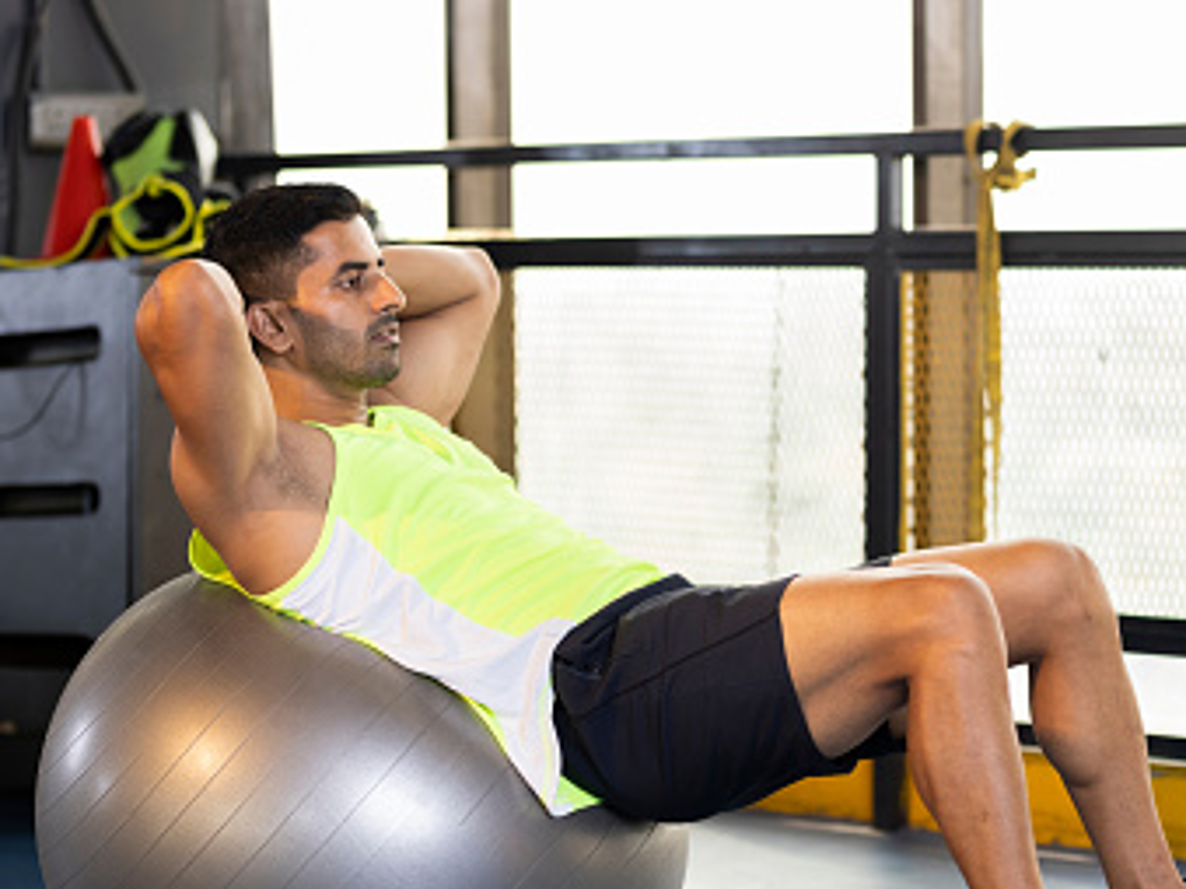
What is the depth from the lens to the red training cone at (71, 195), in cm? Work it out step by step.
Edges: (89, 115), (56, 257)
Real size parallel to the image plane ≈ 29.3 cm
Apparent size = √((89 - 56)² + (257 - 115)²) = 146 px
Focal length ≈ 2470 px
Distance = focal length × real size / apparent size = 2470 × 29.3 / 146 = 495.7 cm
